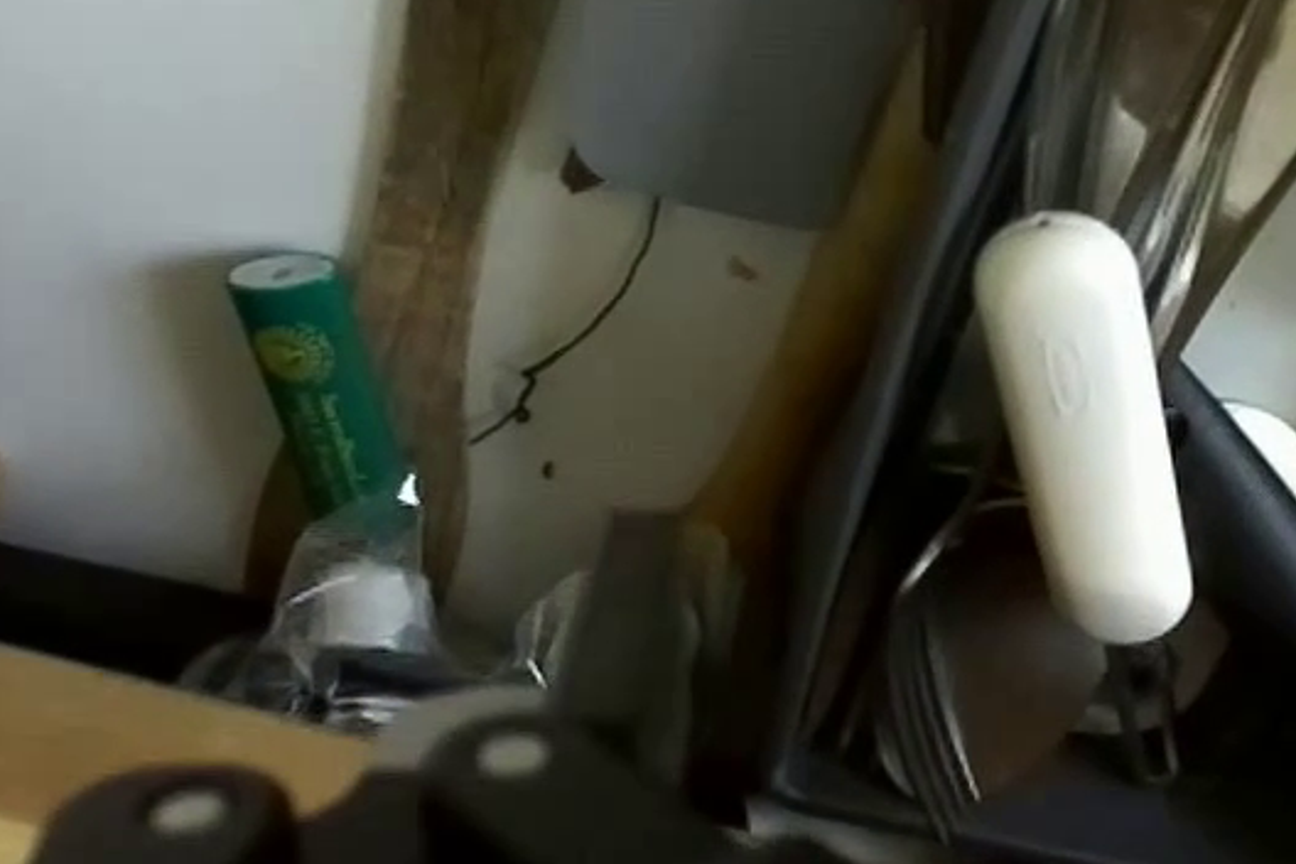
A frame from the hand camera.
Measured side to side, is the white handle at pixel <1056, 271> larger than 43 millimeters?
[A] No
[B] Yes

[A] No

